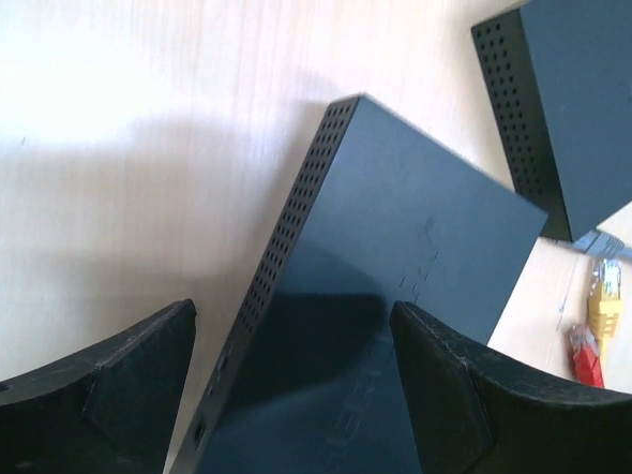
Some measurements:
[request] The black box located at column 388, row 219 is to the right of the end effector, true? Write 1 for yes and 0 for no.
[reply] 1
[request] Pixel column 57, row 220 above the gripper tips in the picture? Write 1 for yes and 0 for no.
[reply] 1
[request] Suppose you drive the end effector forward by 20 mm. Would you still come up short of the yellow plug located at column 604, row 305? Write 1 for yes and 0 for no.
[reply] 1
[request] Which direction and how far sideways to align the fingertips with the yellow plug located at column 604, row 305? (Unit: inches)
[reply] right 6.5 in
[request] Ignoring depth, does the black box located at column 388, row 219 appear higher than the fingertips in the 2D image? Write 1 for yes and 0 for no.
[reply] 1
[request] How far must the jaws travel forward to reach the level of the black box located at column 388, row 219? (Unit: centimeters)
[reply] 2.1 cm
